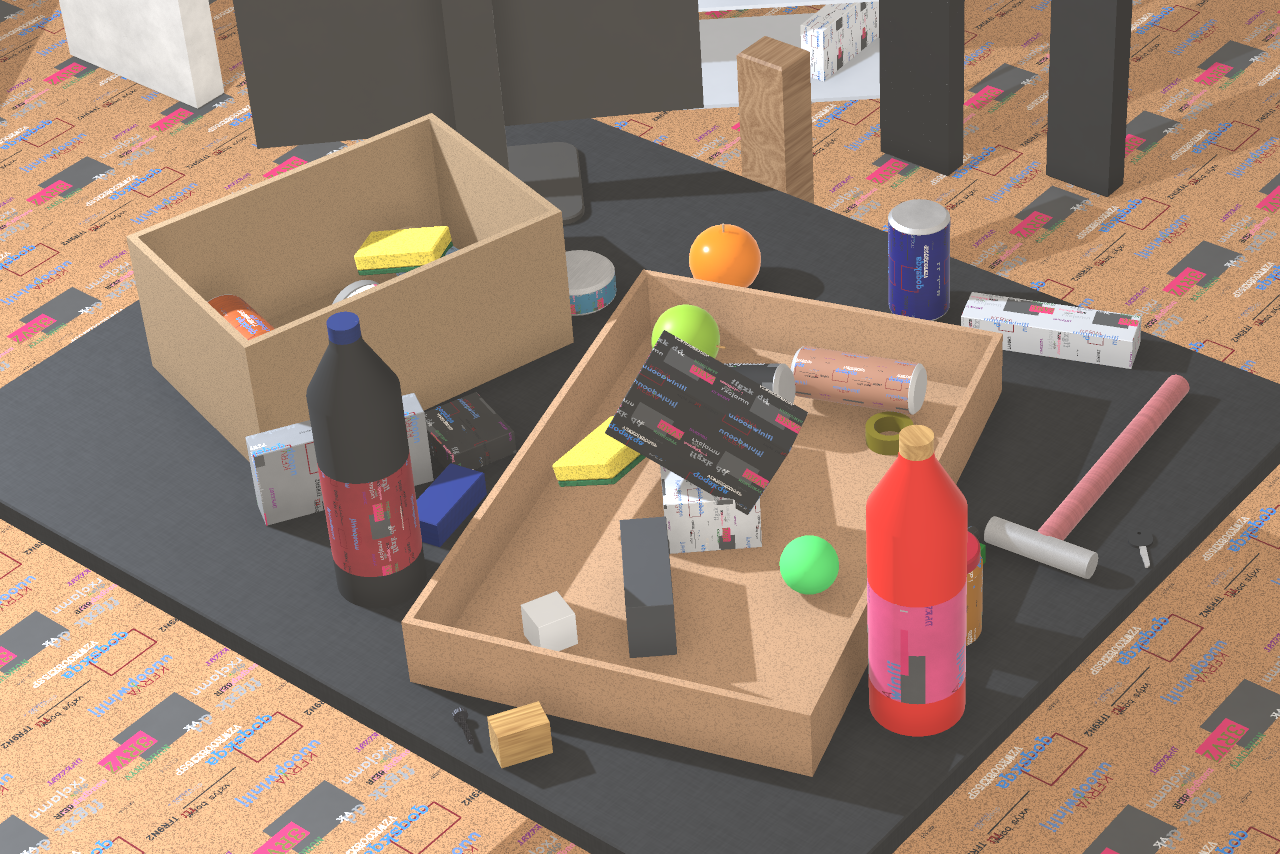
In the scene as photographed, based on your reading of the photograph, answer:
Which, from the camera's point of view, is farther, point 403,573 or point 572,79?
point 572,79

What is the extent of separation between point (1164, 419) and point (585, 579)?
623 millimetres

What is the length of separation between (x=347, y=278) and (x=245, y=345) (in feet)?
1.247

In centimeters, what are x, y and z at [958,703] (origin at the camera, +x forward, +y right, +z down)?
(258.7, 28.8, 25.0)

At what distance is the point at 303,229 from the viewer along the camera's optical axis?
3.136 meters

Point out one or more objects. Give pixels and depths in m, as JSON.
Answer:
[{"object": "key", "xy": [1141, 543], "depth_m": 2.776}]

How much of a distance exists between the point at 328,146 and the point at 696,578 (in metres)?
2.231

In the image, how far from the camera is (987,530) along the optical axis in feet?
9.115

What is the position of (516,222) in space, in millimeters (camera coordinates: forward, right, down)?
(3083, -133, -221)

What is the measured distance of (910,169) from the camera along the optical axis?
4.670 metres

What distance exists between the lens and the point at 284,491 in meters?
2.867

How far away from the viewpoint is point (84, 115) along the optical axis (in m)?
4.968

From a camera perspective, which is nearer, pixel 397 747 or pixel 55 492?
pixel 55 492

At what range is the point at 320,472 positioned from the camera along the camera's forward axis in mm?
2702

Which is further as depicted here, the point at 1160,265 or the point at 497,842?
the point at 1160,265

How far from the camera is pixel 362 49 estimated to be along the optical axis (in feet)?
10.562

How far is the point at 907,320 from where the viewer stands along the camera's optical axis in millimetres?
2970

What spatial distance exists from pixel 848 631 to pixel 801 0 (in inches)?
91.68
